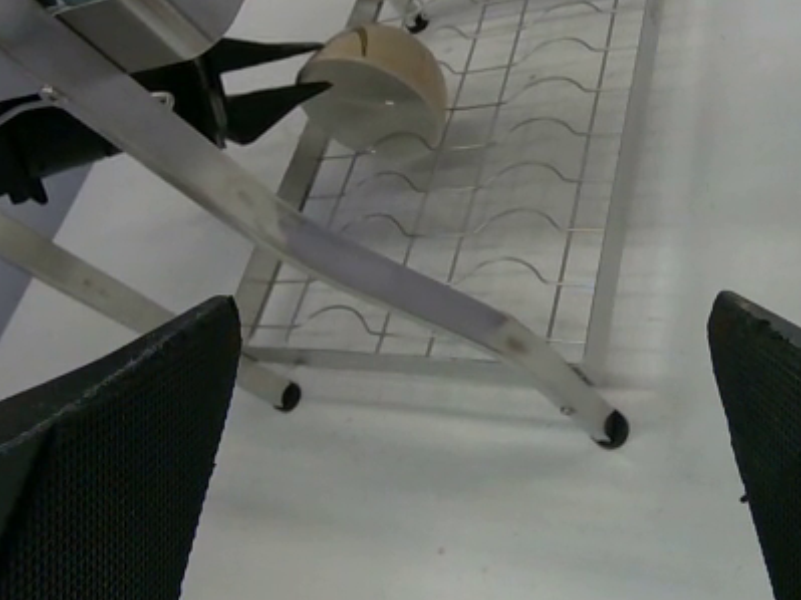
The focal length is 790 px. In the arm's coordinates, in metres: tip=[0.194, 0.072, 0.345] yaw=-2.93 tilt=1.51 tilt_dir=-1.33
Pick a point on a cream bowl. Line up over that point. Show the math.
Cream bowl: pixel (382, 87)
Going straight down, the gripper lands at: (787, 584)
Error right in the picture ≈ -0.187 m
Error up in the picture ≈ 0.317 m
Picture right, in the arm's axes = (cos(yaw), sin(yaw)) = (cos(-2.93), sin(-2.93)) = (-0.978, -0.210)
Picture up, in the arm's axes = (-sin(yaw), cos(yaw)) = (0.210, -0.978)
Move = error right × picture right + error up × picture up = -0.187 × (-0.978, -0.210) + 0.317 × (0.210, -0.978) = (0.249, -0.271) m
New position = tip + move = (0.194, 0.072) + (0.249, -0.271) = (0.443, -0.199) m
Length of the move = √(0.249² + (-0.271)²) = 0.368 m
Already lined up (within 0.02 m)? 0.368 ≥ 0.02, so no
